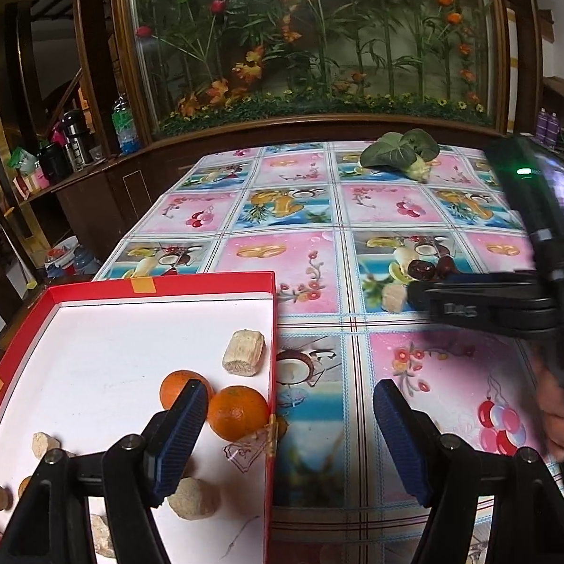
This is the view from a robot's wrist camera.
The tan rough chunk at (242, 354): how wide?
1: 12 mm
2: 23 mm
2
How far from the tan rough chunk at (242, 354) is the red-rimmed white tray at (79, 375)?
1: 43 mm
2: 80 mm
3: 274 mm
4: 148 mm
4
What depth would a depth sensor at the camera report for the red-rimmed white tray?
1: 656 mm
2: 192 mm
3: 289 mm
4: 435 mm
2
